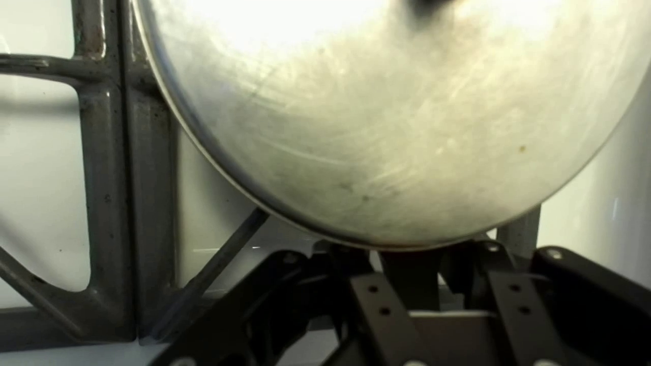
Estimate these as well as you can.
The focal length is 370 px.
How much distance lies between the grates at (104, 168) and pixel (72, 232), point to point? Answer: roughly 6.0 centimeters
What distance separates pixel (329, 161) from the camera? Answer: 9.9 centimeters, roughly.
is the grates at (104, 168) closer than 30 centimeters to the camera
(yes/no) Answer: yes
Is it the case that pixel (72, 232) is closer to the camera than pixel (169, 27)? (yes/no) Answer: no
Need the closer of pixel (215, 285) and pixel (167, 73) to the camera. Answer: Pixel (167, 73) is closest.
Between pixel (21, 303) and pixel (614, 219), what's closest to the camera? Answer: It's pixel (21, 303).
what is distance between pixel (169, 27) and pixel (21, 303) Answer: It's about 18.6 centimeters.
